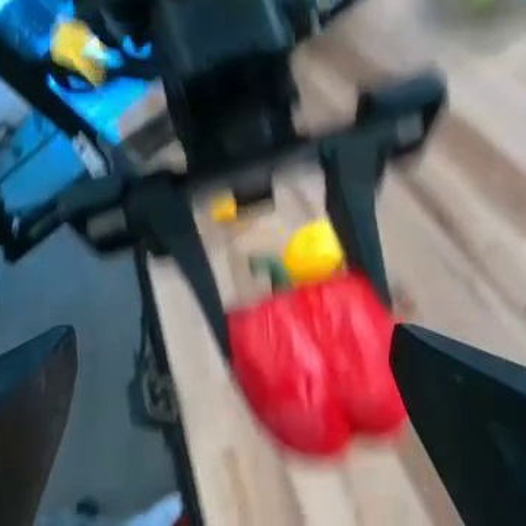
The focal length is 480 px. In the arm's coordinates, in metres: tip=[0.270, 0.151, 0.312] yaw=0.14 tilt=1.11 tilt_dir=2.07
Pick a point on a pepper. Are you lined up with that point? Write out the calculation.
Pepper: at (316, 358)
Where the gripper would land if lowered vertically: (389, 449)
Error right in the image: about -0.011 m
Error up in the image: about 0.028 m
Image right, in the arm's axes = (cos(yaw), sin(yaw)) = (cos(0.14), sin(0.14)) = (0.990, 0.140)
Image up, in the arm's axes = (-sin(yaw), cos(yaw)) = (-0.140, 0.990)
Move = error right * image right + error up * image up = -0.011 * (0.990, 0.140) + 0.028 * (-0.140, 0.990) = (-0.015, 0.026) m
Goal = tip + move = (0.270, 0.151) + (-0.015, 0.026) = (0.255, 0.177) m
Distance to move = sqrt((-0.015)^2 + 0.026^2) = 0.030 m
Lined up (within 0.02 m)? 0.030 >= 0.02, so no
